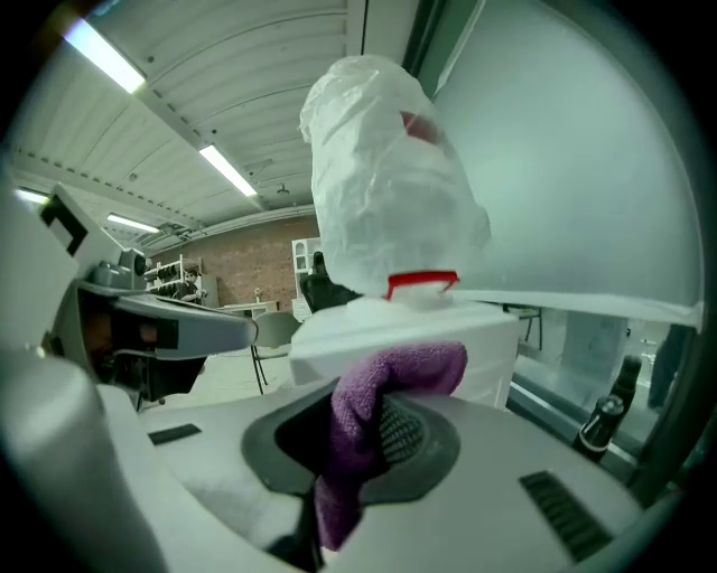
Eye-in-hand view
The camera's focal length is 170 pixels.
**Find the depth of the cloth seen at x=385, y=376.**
It's about 3.1 inches away.

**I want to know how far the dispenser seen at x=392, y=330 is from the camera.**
Approximately 6.7 inches.

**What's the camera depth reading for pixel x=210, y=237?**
It's 120.0 inches away.

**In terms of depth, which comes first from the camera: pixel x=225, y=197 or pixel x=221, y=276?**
Pixel x=225, y=197 is closest.

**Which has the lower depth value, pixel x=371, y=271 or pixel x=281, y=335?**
Pixel x=371, y=271 is nearer the lens.

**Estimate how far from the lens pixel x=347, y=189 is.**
7.3 inches from the camera.

